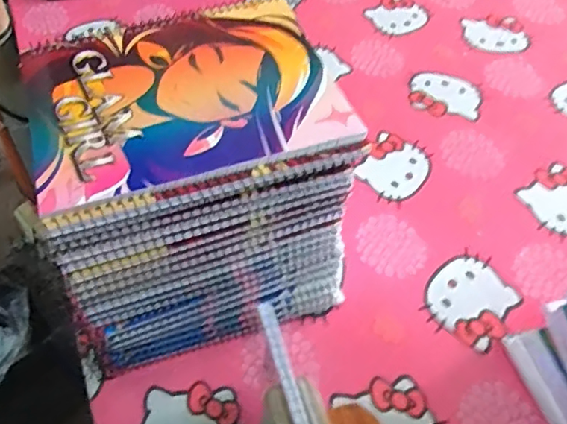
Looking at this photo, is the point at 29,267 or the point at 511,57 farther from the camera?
the point at 29,267

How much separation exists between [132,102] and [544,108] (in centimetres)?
51.9

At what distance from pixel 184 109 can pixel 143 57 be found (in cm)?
6.2

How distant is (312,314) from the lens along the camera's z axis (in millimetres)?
524

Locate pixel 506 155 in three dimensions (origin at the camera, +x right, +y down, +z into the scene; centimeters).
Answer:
(23.7, -6.3, 64.3)

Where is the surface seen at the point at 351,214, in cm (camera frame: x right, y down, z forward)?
(6.5, 0.1, 58.3)

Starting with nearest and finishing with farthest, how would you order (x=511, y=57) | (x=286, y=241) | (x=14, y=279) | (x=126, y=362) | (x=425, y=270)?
(x=286, y=241) < (x=126, y=362) < (x=425, y=270) < (x=511, y=57) < (x=14, y=279)

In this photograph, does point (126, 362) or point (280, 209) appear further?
point (126, 362)

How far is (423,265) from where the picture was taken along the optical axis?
561 mm

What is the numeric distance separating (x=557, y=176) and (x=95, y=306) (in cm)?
49.1

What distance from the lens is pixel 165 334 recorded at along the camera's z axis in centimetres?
46.1

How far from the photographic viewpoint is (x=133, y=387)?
0.476 meters

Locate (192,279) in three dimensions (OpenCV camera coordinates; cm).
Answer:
(-6.7, 4.8, 41.3)

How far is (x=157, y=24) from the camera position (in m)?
0.397

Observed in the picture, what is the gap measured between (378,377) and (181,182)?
27.1 centimetres

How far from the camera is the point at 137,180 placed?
31.9cm

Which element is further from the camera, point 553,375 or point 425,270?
point 425,270

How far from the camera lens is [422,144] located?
645mm

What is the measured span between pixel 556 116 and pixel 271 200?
17.92 inches

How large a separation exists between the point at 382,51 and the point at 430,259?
0.973 ft

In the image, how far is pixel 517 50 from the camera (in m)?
0.744

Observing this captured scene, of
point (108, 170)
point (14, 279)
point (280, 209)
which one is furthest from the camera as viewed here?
point (14, 279)

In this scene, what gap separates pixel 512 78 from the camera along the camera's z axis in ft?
2.329
